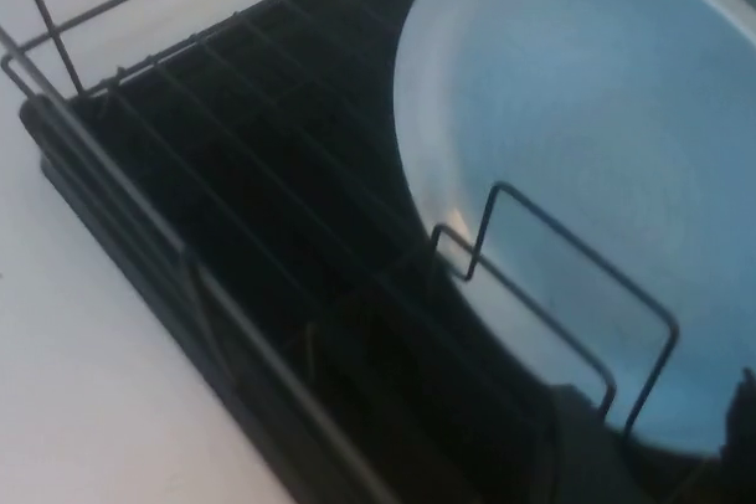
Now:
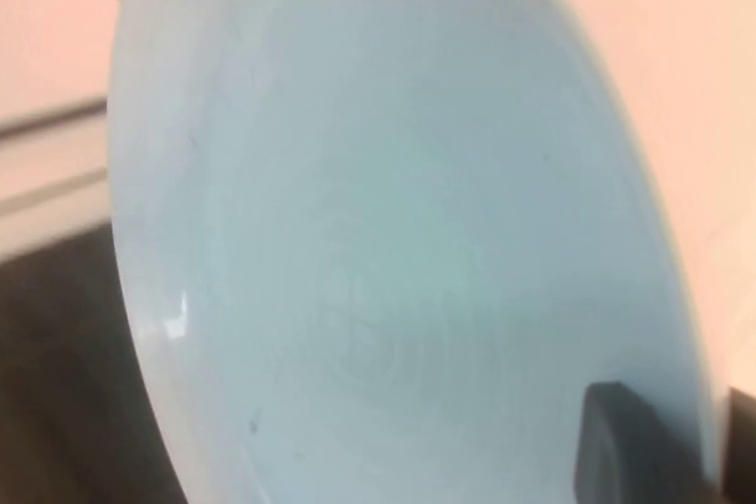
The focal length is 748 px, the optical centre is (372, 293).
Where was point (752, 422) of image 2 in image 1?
on the gripper
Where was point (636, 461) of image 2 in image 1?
on the gripper
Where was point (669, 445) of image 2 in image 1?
on the gripper
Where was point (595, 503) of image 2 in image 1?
on the gripper
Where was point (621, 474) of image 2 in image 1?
on the gripper
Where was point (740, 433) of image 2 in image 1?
on the gripper
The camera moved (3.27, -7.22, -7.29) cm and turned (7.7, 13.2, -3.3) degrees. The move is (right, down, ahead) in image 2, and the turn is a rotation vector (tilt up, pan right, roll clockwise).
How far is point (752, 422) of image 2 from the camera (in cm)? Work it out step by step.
In image 1: it moves with the camera, so can't triangulate
Depth by eye ≈ 9.9 cm
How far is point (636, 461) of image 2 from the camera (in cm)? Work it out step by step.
In image 1: it moves with the camera, so can't triangulate
Depth by eye ≈ 8.8 cm
